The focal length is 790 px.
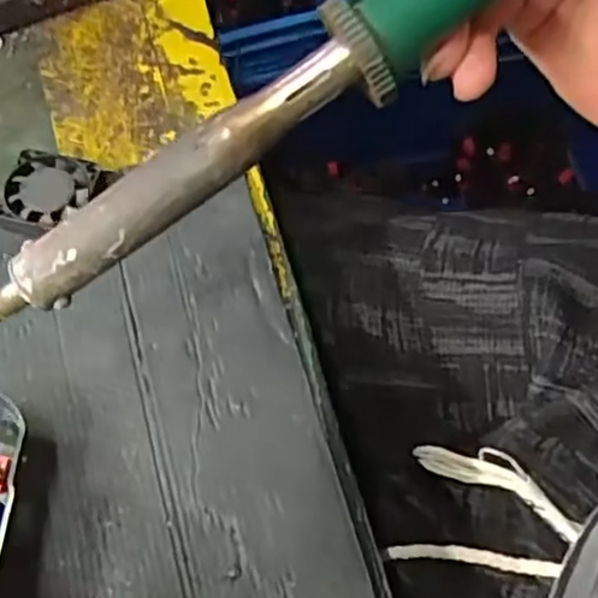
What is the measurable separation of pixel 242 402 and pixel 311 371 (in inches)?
1.26

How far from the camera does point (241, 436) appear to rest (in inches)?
12.26

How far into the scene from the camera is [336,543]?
0.952 feet

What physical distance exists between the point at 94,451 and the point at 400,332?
6.72 inches

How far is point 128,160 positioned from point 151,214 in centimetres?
15.1

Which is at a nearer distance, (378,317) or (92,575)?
(92,575)

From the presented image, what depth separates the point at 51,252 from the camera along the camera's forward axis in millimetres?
236

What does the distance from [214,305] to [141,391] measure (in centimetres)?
4.9

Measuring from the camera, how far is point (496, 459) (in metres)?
0.370

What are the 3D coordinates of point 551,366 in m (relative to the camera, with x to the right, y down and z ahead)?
(0.119, 0.033, 0.385)

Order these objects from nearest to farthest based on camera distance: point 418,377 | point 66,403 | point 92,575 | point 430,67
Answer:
point 430,67, point 92,575, point 66,403, point 418,377

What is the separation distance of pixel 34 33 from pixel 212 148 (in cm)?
23.0

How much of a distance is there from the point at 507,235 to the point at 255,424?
190 millimetres

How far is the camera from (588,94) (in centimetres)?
27.9

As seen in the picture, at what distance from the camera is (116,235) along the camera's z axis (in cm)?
23.4

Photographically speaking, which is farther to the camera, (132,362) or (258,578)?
(132,362)

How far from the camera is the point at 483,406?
402 mm

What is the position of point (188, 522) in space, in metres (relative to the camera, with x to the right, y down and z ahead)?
(-0.042, 0.086, 0.294)

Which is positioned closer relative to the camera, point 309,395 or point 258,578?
point 258,578

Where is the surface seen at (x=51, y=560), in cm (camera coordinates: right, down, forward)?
(-9.4, 9.9, 28.6)

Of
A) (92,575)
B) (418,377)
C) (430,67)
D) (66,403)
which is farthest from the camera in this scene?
(418,377)

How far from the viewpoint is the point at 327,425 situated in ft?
1.046

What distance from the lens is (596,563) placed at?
1.134 feet
